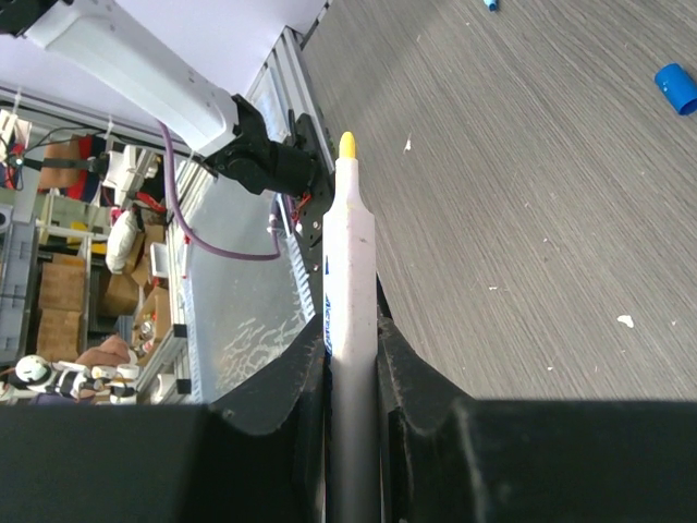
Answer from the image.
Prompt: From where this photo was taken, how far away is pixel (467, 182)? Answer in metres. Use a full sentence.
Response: The camera sees pixel (467, 182) at a depth of 0.422 metres.

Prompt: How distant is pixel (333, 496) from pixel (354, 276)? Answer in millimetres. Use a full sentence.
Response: distance from pixel (354, 276) to pixel (333, 496) is roughly 47 millimetres

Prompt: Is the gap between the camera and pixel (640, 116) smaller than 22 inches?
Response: yep

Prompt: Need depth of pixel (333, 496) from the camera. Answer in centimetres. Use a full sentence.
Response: From the viewpoint of this photo, pixel (333, 496) is 9.7 centimetres away.

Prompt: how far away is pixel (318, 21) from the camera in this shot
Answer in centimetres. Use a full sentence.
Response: The distance from the camera to pixel (318, 21) is 72.9 centimetres.

